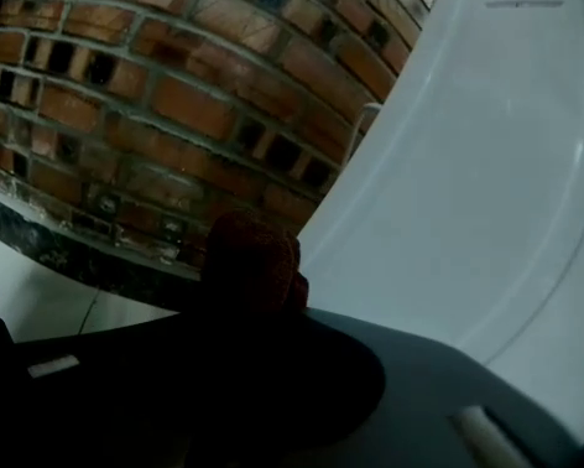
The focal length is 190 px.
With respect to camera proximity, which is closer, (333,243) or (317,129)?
(333,243)

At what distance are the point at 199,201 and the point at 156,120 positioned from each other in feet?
0.410

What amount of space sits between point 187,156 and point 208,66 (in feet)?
0.384

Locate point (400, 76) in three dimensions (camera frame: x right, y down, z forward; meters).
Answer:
(0.078, -0.100, 0.094)

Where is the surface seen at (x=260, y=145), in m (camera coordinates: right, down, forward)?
(-0.040, -0.118, 0.230)

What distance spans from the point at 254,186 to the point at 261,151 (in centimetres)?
5.2

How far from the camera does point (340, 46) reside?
18.3cm

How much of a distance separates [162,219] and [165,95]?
6.93 inches

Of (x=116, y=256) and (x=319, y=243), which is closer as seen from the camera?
(x=319, y=243)

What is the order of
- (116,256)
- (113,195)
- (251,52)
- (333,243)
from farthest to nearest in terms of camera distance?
(116,256) > (113,195) > (251,52) > (333,243)

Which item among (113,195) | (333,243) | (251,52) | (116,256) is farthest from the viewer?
(116,256)

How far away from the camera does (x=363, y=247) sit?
100mm

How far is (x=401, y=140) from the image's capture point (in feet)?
0.301

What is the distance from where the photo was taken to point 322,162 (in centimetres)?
27.6

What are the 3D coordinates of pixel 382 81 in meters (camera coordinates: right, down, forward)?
(0.154, -0.229, 0.230)

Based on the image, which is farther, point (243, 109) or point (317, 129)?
point (317, 129)

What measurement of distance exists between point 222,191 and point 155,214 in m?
0.111

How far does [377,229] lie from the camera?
0.096 metres

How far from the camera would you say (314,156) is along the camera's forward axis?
0.874 ft

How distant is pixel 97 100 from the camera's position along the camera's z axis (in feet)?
0.379

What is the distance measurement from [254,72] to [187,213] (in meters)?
0.216

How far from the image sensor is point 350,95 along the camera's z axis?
0.230 meters

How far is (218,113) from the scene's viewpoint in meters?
0.188
